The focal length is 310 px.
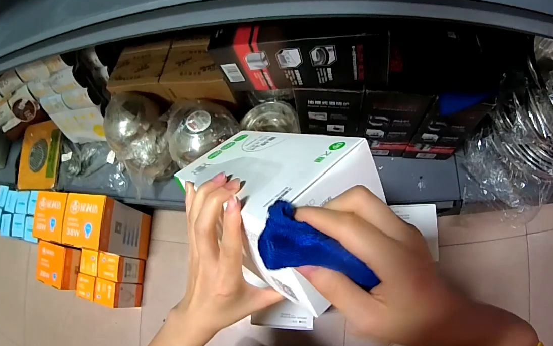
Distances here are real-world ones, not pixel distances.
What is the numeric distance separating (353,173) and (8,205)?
35.97 inches

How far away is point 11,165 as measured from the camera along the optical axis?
26.67 inches

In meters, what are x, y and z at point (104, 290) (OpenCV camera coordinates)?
(-0.389, 0.277, 0.596)

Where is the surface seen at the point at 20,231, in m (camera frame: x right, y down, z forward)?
(-0.669, 0.173, 0.599)

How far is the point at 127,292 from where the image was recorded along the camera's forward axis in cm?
64.2

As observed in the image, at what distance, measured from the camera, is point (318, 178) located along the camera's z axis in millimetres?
205

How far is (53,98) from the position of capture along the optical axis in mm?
525

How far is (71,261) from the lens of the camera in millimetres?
597

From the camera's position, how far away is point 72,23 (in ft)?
0.76

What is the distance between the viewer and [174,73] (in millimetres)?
519

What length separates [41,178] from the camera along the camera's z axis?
25.69 inches

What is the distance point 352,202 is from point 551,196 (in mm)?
582

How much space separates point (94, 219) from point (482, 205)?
785 mm

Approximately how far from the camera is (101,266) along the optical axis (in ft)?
2.01

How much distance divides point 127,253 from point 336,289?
629 mm

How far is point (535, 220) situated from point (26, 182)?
139.6 cm

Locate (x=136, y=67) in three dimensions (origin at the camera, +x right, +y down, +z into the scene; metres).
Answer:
(-0.278, -0.201, 0.541)

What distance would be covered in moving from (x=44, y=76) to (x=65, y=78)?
56mm
